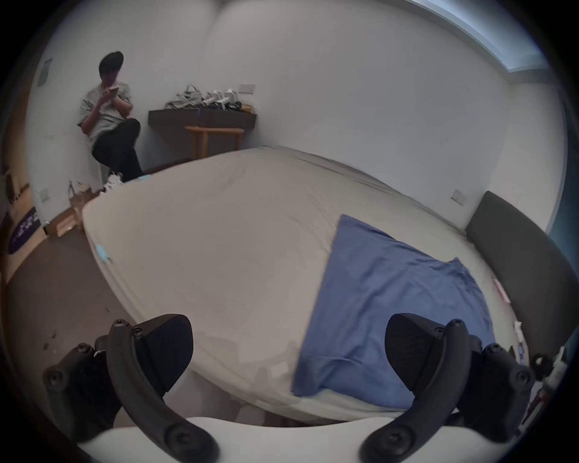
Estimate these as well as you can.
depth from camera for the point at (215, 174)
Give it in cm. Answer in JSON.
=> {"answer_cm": 58.1}
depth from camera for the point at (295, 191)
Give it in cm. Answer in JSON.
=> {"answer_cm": 60.5}
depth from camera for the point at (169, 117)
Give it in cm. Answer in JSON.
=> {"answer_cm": 98.6}
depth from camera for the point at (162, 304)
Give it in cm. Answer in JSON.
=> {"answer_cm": 18.6}
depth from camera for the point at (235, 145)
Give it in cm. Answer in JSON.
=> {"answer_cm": 119.9}
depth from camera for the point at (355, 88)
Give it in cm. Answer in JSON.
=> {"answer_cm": 96.2}
